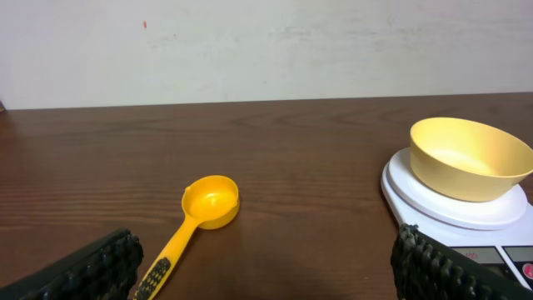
the scale near (484,228) lateral offset from jaws	Right 0.215 metres
the bowl near (470,161) lateral displacement from the fingertips	Right 0.246 metres
lens-to-scale near (484,228) distance	0.266 metres
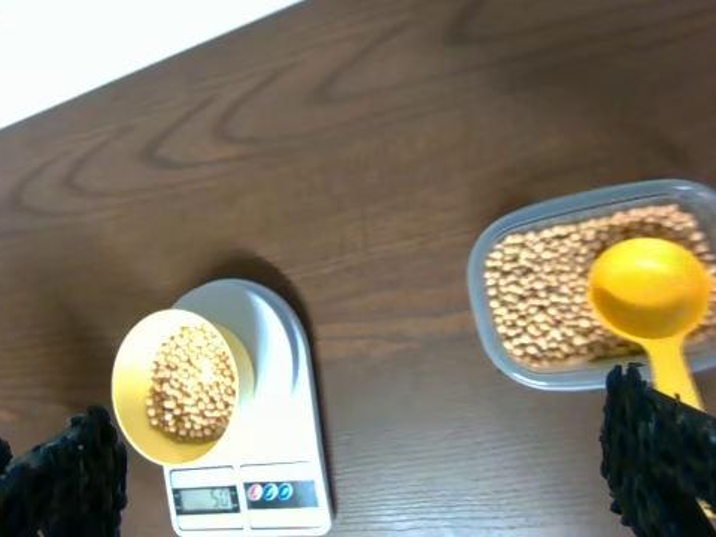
the glossy yellow scoop near (649,281) lateral offset from jaws	Right 0.193 metres
the bowl near (161,449) lateral displacement from the fingertips	Left 0.147 metres
lens-to-bowl near (161,449) distance	0.384 metres
